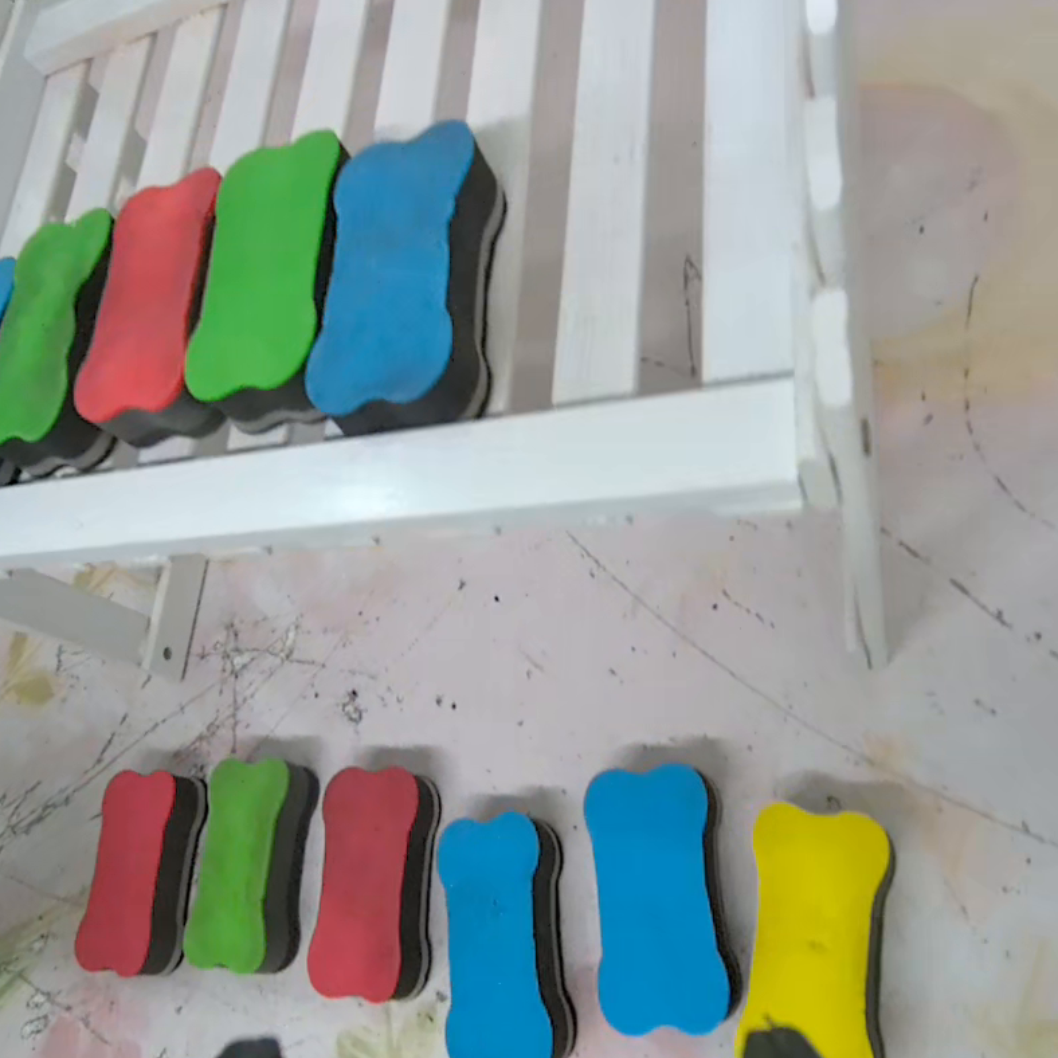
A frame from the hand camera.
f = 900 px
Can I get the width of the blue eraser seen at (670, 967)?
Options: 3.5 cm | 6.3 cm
3.5 cm
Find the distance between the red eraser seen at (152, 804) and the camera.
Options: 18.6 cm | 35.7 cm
35.7 cm
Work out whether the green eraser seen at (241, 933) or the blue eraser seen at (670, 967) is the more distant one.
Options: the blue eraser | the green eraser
the green eraser
